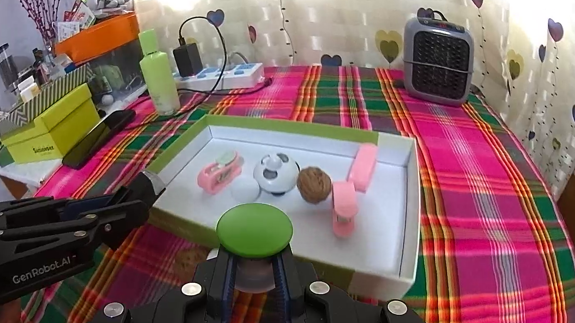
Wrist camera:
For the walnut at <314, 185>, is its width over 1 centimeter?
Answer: yep
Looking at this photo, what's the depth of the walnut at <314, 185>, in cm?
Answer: 20.3 centimeters
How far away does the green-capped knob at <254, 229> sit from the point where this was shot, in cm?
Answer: 10.8 centimeters
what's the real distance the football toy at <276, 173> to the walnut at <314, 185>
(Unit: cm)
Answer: 4.0 centimeters
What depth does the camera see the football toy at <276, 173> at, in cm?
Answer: 22.9 centimeters
